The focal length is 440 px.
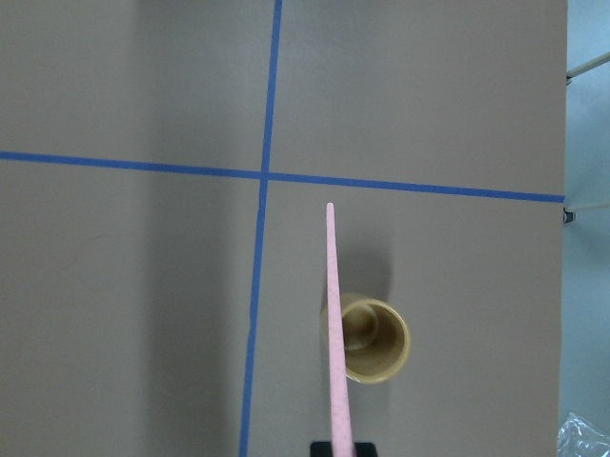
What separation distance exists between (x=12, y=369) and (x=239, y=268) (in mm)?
302

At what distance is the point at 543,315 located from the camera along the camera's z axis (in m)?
0.573

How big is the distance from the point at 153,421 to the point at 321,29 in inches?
21.49

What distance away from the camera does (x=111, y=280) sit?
21.67 inches

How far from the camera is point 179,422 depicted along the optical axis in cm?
54.2

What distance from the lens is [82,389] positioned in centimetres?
54.0

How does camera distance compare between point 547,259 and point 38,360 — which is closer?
point 38,360

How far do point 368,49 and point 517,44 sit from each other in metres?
0.204

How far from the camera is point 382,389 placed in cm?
55.6

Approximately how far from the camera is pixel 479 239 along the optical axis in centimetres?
57.6

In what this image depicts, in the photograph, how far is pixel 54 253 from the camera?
0.549 metres

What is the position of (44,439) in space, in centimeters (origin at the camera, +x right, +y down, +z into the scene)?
(-31.9, 25.9, 53.4)

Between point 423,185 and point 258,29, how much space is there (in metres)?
0.299

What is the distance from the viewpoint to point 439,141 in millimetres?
583

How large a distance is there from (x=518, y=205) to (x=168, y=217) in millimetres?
456

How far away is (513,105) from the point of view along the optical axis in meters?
0.591

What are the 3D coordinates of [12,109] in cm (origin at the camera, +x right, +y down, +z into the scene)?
(-37.3, -15.1, 55.9)

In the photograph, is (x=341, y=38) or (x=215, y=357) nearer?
(x=215, y=357)

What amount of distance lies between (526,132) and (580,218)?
1.002 m

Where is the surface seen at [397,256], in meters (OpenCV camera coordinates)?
(0.119, 0.038, 0.570)

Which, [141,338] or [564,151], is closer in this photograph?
[141,338]
